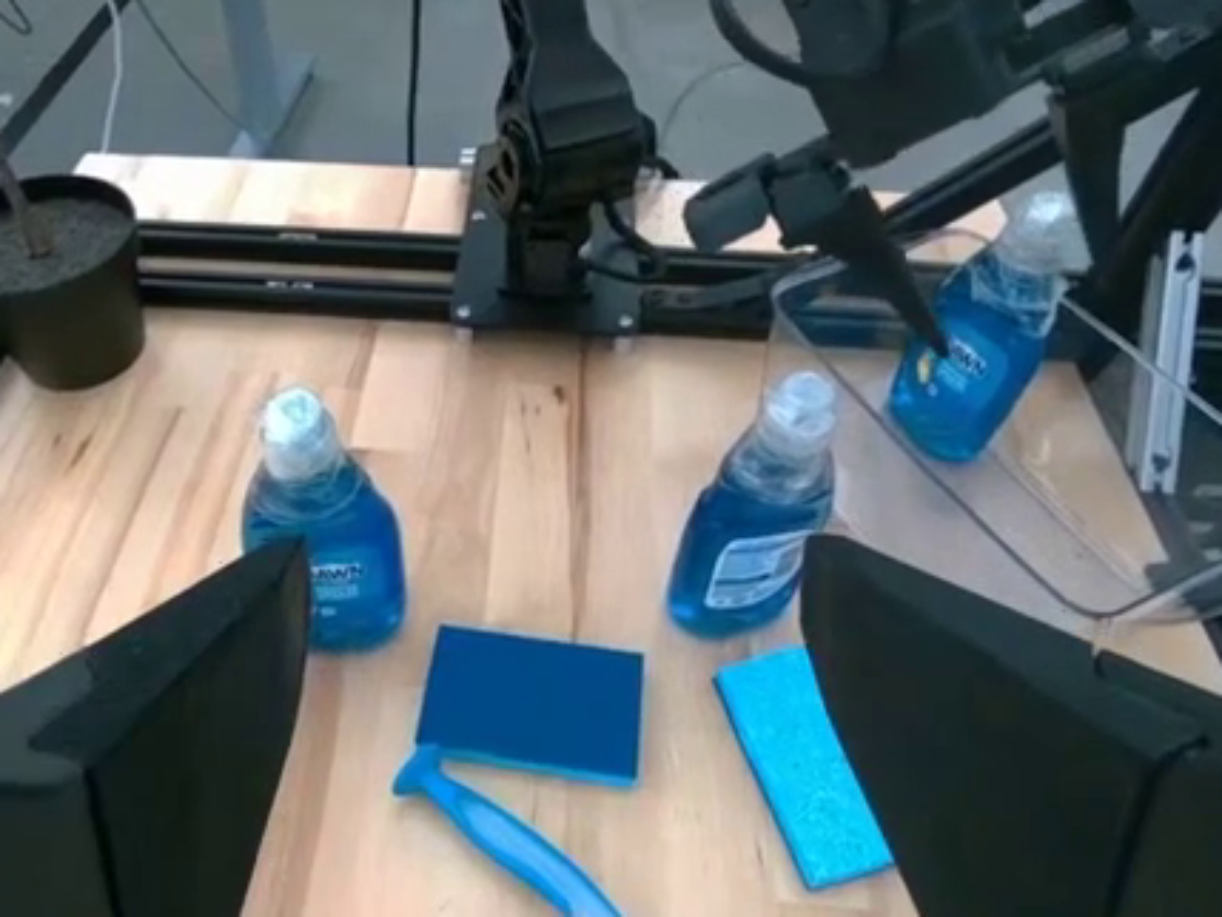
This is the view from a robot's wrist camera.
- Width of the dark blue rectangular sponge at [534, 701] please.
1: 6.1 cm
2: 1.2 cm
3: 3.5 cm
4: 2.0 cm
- 1
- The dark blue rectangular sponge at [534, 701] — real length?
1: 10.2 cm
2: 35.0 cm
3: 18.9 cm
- 1
